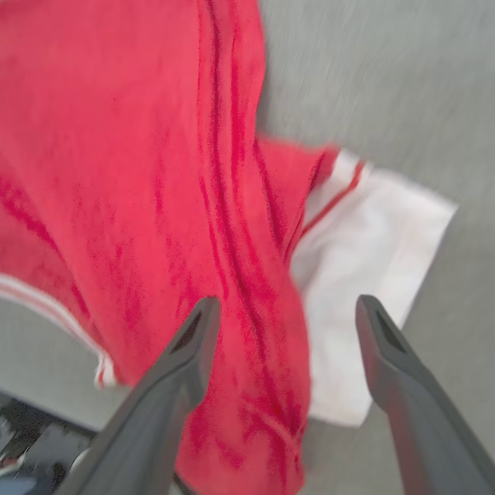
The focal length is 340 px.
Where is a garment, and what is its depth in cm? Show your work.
Location: (81, 171)
Opposite edges: (53, 322), (263, 44)
Size in pixels = √((263 − 53)² + (322 − 44)²) = 348 px
True size ≈ 20.5 cm
Depth = focal length × true size / size in pixels = 340 × 20.5 / 348 = 20.0 cm
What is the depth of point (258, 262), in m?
0.175
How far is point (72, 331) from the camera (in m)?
0.207
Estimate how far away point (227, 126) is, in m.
0.184
